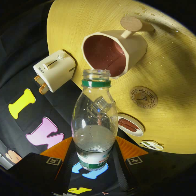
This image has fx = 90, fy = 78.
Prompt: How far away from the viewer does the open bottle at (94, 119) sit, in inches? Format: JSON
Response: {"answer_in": 3.5}

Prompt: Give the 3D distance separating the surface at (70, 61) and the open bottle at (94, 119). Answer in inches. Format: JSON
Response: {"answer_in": 13.6}

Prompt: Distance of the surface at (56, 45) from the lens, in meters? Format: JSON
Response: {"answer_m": 0.365}

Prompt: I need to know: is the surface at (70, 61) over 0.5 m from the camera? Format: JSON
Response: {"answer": false}

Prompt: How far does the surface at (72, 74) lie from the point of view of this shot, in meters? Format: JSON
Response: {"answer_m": 0.450}

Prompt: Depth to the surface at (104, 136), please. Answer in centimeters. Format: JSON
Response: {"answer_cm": 9.2}

